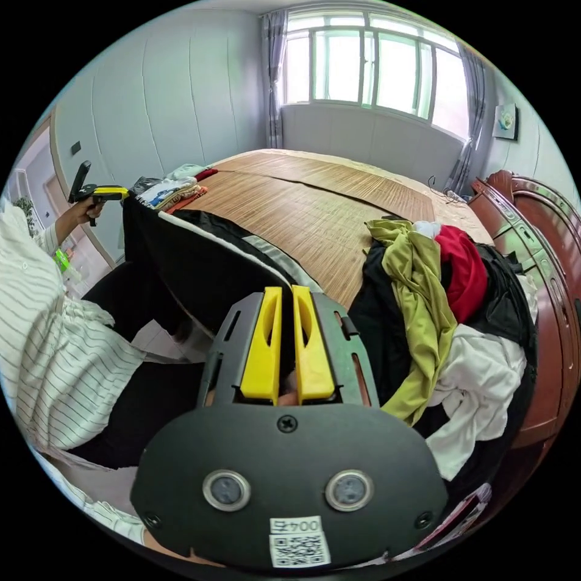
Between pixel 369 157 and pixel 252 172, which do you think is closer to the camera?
pixel 252 172

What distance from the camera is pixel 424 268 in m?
0.293

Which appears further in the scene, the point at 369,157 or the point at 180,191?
the point at 369,157

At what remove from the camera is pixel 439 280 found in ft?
0.941

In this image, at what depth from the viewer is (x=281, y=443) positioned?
0.038 metres

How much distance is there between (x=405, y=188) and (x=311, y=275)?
1.182 metres

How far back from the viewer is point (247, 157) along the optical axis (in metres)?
1.356

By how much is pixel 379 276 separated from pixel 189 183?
3.325ft

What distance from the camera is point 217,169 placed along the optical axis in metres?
1.097

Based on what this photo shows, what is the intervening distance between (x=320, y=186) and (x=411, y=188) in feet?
2.653

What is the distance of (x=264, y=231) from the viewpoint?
0.572 meters

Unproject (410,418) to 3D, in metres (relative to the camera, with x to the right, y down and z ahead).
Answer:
(0.204, 0.215, 0.194)

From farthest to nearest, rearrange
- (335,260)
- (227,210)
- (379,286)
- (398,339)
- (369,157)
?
(369,157) > (227,210) > (335,260) > (379,286) > (398,339)

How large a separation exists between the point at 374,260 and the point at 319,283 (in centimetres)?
17.9

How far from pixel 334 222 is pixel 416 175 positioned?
6.455 ft

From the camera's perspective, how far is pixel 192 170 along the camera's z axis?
3.306 ft

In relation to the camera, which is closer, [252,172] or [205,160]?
[252,172]

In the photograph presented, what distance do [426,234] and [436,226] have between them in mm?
86

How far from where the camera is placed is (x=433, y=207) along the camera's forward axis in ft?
2.620

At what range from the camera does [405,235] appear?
382mm

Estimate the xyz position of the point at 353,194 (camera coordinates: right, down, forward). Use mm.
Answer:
(326, -496, 767)

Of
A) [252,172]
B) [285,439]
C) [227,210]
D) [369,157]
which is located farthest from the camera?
[369,157]

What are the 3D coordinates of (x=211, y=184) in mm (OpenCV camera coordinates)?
(-526, -707, 936)
